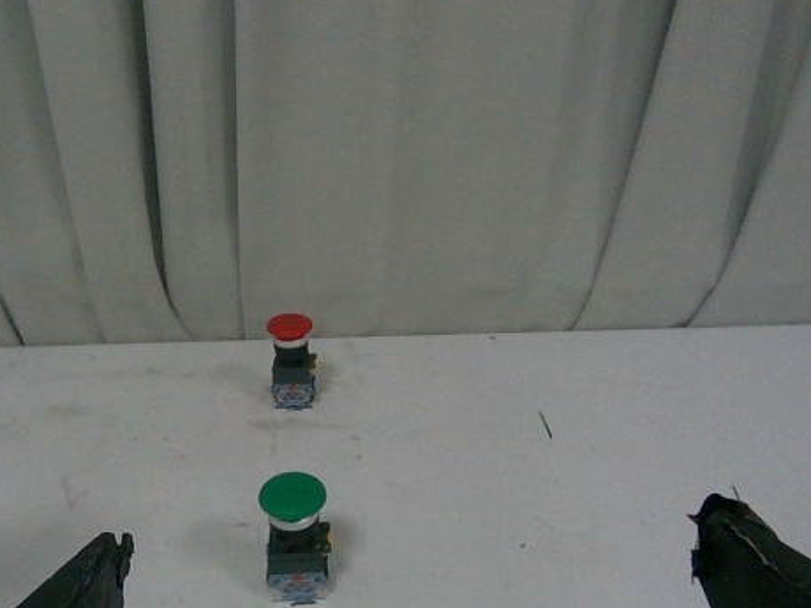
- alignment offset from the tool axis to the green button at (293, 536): left by 2.8 centimetres, down by 20.3 centimetres
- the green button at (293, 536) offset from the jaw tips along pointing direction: 22.0 centimetres
